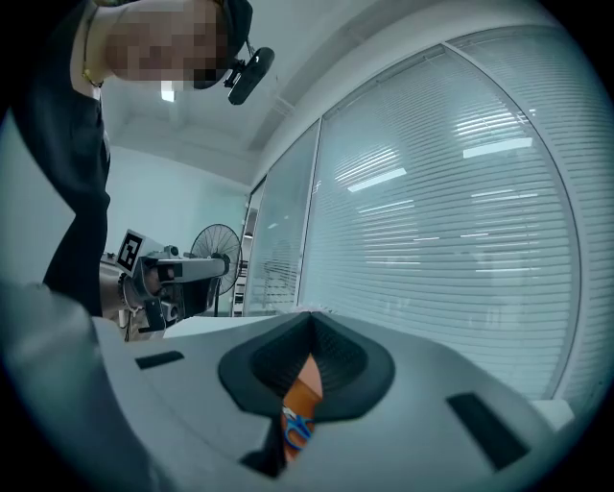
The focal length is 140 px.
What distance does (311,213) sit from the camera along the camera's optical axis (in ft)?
2.84

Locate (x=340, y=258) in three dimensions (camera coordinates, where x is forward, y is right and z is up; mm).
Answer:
(641, 128, -71)

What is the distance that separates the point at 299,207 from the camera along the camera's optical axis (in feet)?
3.20

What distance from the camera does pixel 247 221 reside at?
2.42 m

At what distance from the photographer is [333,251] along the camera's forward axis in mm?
680

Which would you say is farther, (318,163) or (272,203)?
(272,203)

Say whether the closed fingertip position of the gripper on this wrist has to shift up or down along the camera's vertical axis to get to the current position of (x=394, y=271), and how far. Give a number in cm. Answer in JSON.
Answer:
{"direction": "down", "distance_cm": 4.2}

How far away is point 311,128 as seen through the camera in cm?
108.8

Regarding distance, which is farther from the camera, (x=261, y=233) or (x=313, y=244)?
(x=261, y=233)

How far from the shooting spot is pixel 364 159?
62.1 cm

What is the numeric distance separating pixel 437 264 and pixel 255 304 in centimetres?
142.4

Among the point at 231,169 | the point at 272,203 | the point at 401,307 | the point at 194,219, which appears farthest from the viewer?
the point at 231,169

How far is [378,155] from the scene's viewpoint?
0.56 meters

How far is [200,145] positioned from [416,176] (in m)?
3.19

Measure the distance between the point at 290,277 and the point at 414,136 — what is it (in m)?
0.97

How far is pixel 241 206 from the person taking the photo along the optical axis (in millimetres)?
2385

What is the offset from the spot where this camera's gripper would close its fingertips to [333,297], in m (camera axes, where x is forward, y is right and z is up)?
(0.523, 0.105, -0.193)

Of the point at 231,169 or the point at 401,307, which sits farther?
the point at 231,169

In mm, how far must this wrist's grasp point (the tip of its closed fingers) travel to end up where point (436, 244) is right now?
449

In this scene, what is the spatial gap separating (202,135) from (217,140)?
0.968 ft

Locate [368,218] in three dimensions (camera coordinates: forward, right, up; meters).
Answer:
(0.557, 0.230, 0.099)

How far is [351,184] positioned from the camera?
66.1 cm

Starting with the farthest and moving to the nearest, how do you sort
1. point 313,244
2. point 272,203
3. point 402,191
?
point 272,203, point 313,244, point 402,191

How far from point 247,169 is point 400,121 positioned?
272.9 centimetres

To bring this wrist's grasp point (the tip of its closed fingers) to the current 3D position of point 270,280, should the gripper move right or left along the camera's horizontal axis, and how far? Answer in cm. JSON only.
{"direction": "left", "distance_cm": 33.3}

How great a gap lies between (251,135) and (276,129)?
0.49m

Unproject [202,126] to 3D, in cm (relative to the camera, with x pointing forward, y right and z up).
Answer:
(187.8, -203.1, 218.0)
